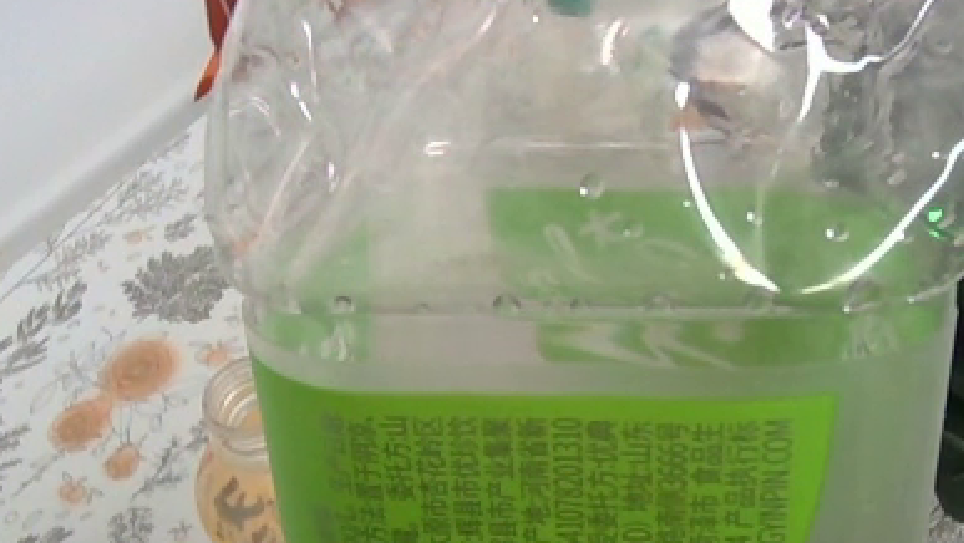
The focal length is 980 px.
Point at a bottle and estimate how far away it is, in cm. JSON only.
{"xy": [606, 128], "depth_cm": 6.1}
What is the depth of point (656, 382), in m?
0.06
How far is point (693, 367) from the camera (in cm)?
6.0
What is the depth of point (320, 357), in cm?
6.4
